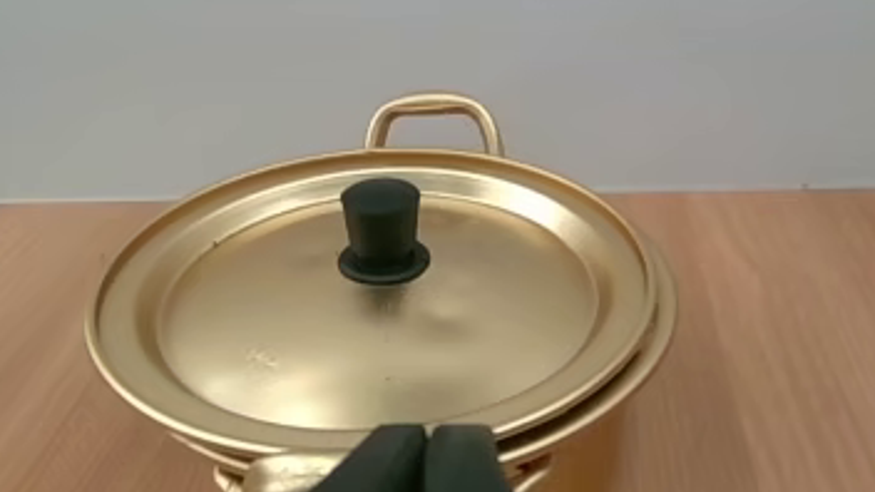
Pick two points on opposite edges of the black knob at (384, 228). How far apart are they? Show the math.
Physical size ≈ 3.1 cm
Edges: (384, 180), (384, 284)
Apparent size = 284 − 180 = 104 px
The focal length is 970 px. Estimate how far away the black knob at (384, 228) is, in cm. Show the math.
Distance from the camera = focal length × physical size ÷ apparent size = 970 × 3.1 ÷ 104 = 28.9 cm
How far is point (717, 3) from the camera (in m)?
0.450
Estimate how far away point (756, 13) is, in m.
0.452
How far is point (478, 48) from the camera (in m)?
0.463
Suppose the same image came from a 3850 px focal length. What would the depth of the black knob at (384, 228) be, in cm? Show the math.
Distance from the camera = focal length × physical size ÷ apparent size = 3850 × 3.1 ÷ 104 = 114.8 cm
